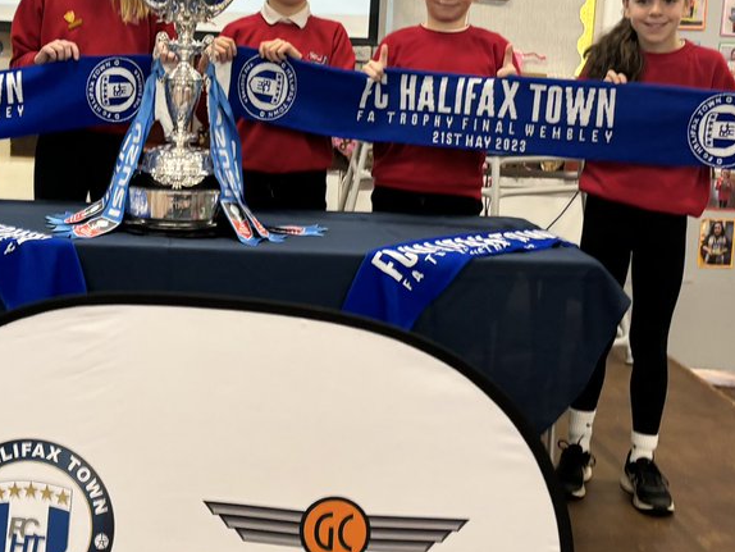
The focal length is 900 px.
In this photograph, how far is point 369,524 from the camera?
4.44ft

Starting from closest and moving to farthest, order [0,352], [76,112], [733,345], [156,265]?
[0,352], [156,265], [76,112], [733,345]

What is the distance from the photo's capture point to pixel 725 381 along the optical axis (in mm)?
4226

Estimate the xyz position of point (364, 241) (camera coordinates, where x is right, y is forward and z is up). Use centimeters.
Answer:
(-1, 164, 6)

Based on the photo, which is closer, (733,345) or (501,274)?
(501,274)

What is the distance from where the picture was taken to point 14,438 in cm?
126

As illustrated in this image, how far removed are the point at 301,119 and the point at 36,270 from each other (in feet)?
2.67

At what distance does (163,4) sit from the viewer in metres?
1.65

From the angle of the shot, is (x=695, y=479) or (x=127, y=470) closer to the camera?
(x=127, y=470)

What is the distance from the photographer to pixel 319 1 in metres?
3.57

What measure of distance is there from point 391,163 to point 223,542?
1095 mm

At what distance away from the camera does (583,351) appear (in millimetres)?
1691

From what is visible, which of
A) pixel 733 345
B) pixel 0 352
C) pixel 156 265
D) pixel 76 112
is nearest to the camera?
pixel 0 352

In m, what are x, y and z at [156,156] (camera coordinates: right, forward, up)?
(-0.40, 1.67, 0.23)

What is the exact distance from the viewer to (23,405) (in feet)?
4.13

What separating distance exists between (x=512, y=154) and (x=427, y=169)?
19 centimetres

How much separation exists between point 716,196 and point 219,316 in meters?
3.22

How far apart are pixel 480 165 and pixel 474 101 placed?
0.65ft

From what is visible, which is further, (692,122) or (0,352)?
(692,122)

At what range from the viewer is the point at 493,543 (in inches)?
54.5

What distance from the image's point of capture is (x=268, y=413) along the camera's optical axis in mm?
1317

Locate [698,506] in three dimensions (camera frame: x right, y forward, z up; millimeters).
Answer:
(715, 2226, -497)

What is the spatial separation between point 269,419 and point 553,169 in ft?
9.28
